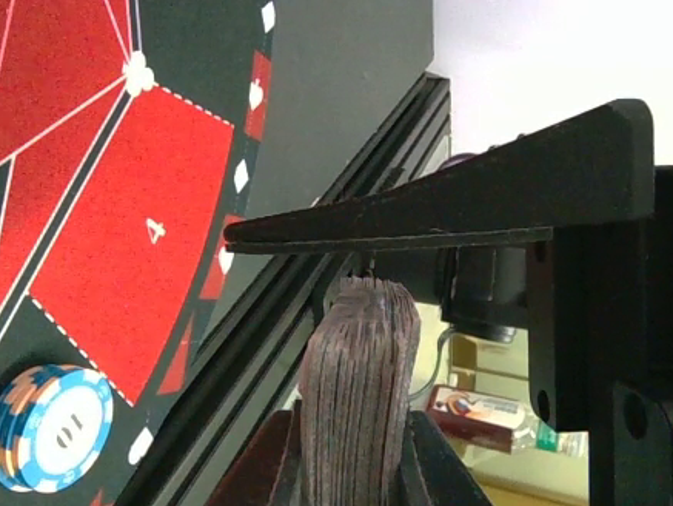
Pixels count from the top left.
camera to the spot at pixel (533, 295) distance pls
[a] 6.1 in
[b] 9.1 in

[a]

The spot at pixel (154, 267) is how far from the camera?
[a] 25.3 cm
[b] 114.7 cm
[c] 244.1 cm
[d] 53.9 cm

[a]

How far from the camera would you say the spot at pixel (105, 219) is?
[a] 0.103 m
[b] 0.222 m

[b]

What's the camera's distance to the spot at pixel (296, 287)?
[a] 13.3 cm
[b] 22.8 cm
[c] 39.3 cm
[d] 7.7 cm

[c]

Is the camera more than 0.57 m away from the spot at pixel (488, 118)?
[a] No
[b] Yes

[b]

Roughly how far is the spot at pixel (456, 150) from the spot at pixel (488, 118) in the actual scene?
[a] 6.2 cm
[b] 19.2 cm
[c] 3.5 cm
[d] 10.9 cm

[a]

